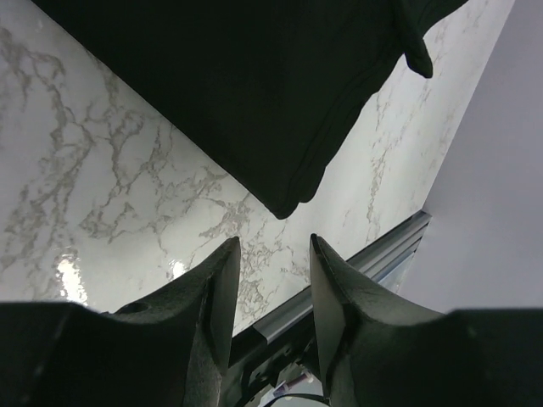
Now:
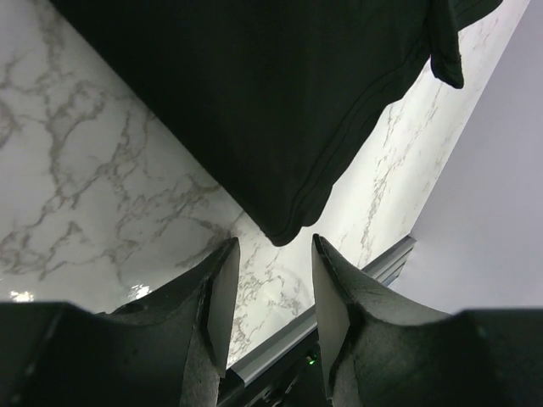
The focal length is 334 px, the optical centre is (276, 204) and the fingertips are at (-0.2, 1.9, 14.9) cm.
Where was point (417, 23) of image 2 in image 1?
[384, 27]
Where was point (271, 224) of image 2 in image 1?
[272, 202]
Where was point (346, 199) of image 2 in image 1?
[344, 179]
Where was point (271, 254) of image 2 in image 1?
[278, 227]
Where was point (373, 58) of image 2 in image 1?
[348, 61]
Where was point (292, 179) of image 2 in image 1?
[287, 163]
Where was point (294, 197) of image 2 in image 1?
[291, 179]
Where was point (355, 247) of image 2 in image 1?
[361, 221]
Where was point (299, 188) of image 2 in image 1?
[294, 171]
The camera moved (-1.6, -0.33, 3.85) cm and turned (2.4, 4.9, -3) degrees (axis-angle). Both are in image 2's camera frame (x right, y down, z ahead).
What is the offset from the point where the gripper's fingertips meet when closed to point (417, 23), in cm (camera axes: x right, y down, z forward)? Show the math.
Same point in image 1: (384, 27)
Lens distortion: small
Without the rotation = (384, 27) rotated by (-2.4, -4.9, 3) degrees = (360, 53)
Disparity in x = 360 - 417 = -57 px
Pixels from centre = 360 - 276 = 84 px
Depth = (focal length × move right - pixels from centre × move ahead) / disparity = (334 × (-1.6) - 84 × 3.85) / (-57) = (-534.4 - 323.4) / (-57) = -857.8 / (-57) = 15.0 cm
Right of the camera ≈ 6.5 cm
Down from the camera ≈ -8.3 cm
From the fingertips = (right, down, depth) - fingertips = (6.5, -8.3, 15.0) - (-0.2, 1.9, 14.9) = (6.7, -10.2, 0.1) cm
Between the fingers? no
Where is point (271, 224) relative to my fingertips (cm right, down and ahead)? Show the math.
Same point in image 1: (272, 202)
Lens distortion: small
Without the rotation = (272, 202) rotated by (-2.4, -4.9, 3) degrees = (243, 215)
Disparity in x = 243 - 271 = -28 px
Pixels from centre = 243 - 276 = -33 px
Depth = (focal length × move right - pixels from centre × move ahead) / disparity = (334 × (-1.6) - (-33) × 3.85) / (-28) = (-534.4 - (-127.05)) / (-28) = -407.35 / (-28) = 14.5 cm
Right of the camera = (x - centre x) × depth / focal length = (271 - 276) × 14.5 / 334 = -0.2 cm
Down from the camera = (y - centre y) × depth / focal length = (224 - 204) × 14.5 / 334 = 0.9 cm
From the fingertips = (right, down, depth) - fingertips = (-0.2, 0.9, 14.5) - (-0.2, 1.9, 14.9) = (0.0, -1.0, -0.4) cm
Between the fingers? yes
